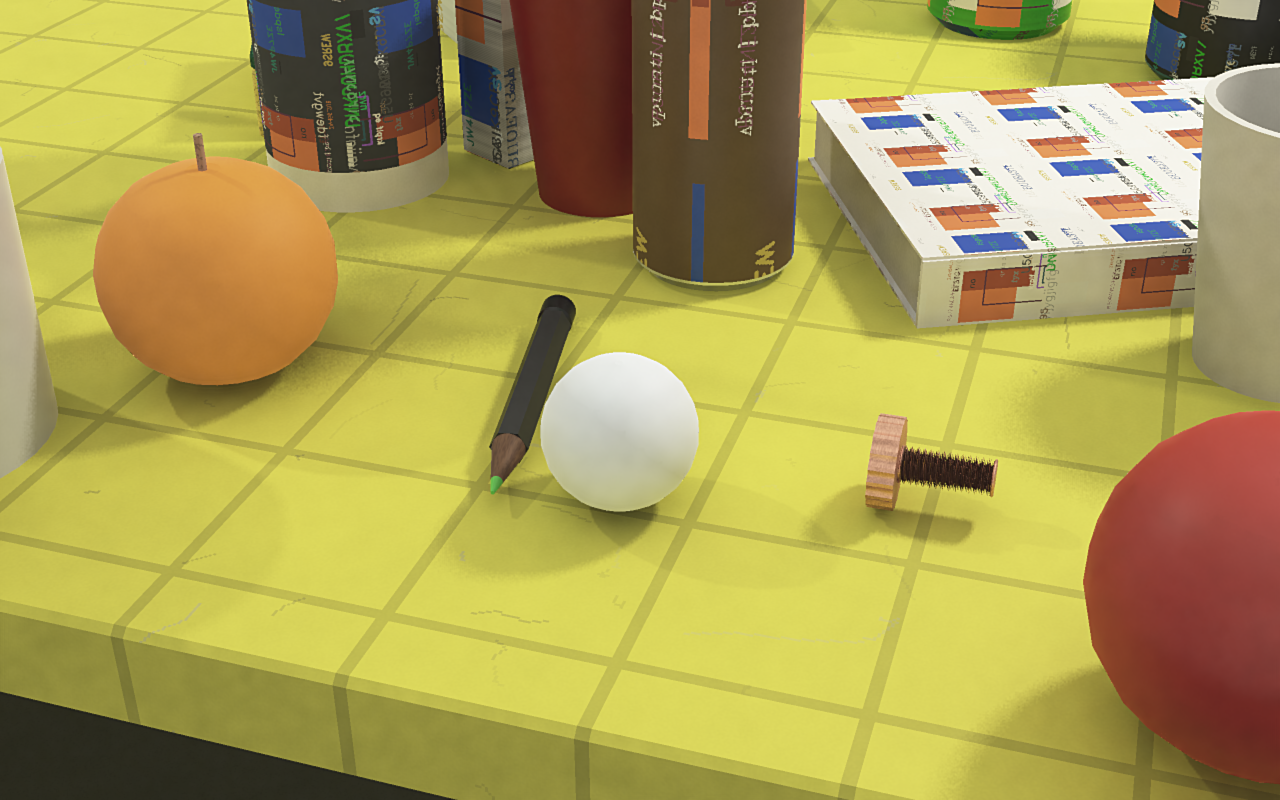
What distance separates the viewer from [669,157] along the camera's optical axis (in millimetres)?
493

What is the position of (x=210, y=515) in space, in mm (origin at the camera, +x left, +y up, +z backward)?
(109, -29, -409)

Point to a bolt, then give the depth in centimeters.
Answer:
(917, 466), 40.2 centimeters

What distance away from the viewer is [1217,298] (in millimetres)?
452

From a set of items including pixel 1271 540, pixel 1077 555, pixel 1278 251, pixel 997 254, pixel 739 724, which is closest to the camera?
pixel 1271 540

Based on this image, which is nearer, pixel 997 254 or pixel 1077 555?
pixel 1077 555

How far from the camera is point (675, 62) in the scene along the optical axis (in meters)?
0.477

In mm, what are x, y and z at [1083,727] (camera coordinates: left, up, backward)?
(-94, -69, -340)

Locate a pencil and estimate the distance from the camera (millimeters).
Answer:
(530, 388), 443 millimeters

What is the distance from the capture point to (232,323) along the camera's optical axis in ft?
1.417

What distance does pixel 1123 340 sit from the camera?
487 mm

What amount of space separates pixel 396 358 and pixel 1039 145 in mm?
239

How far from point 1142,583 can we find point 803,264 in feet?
0.803

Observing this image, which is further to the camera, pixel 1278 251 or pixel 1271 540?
pixel 1278 251

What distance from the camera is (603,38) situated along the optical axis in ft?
1.724

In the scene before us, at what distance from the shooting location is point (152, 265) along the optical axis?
42.7 centimetres

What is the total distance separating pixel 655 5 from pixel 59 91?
1.056 ft

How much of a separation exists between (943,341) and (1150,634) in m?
0.194

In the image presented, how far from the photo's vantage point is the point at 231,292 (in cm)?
42.9
